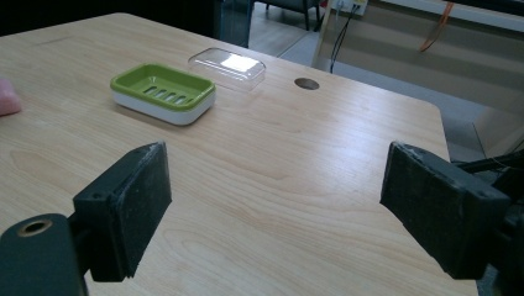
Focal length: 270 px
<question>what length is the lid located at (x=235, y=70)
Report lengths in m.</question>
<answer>About 0.136 meters.</answer>
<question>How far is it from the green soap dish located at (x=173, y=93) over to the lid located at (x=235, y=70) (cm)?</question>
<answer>Estimated: 11.3 centimeters.</answer>
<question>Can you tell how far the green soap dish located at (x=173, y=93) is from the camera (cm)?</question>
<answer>40.9 centimeters.</answer>
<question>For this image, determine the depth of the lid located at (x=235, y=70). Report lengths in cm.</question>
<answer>That's 45.9 centimeters.</answer>
